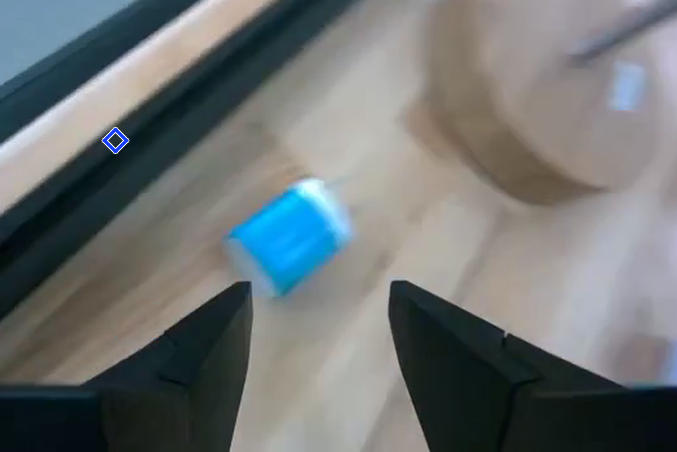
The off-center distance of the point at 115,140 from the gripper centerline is 64 millimeters left.
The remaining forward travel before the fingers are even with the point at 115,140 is 36 millimeters.
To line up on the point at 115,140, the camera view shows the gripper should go up.
